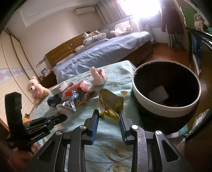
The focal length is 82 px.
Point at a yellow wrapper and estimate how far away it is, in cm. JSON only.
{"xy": [111, 104], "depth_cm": 12.5}
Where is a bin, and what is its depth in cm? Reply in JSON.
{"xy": [165, 109], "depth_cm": 11.5}
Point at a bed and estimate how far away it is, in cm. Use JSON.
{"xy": [106, 53], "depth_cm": 75.4}
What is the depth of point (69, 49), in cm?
220.7
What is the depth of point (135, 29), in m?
1.412
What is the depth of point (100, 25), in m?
2.604
